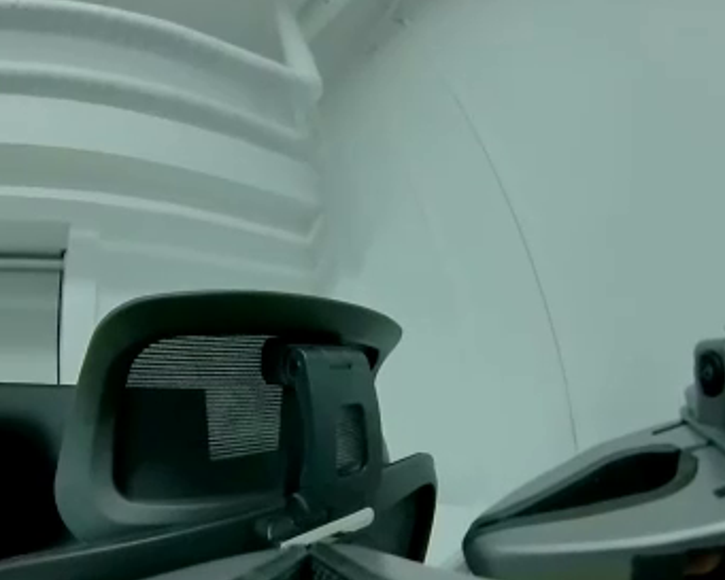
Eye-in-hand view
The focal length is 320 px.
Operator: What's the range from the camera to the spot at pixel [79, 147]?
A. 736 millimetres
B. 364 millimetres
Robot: A
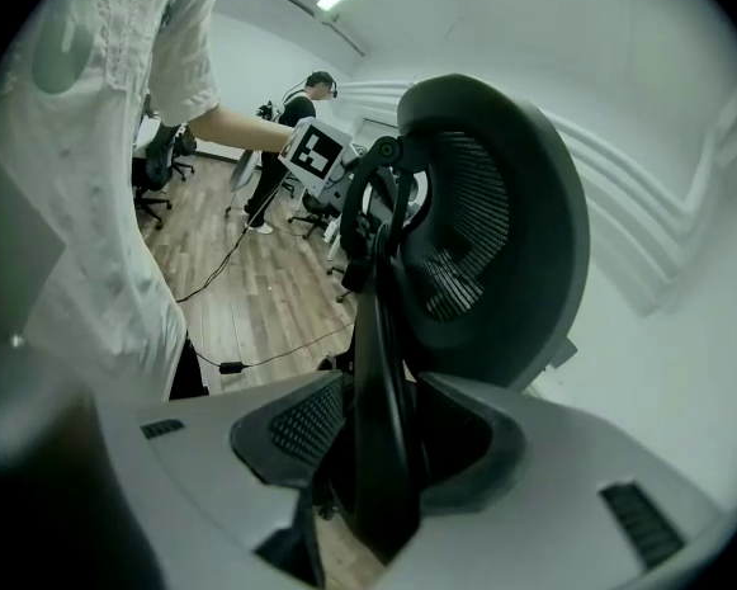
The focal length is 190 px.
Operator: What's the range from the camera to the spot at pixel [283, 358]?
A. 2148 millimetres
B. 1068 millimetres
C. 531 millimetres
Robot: B
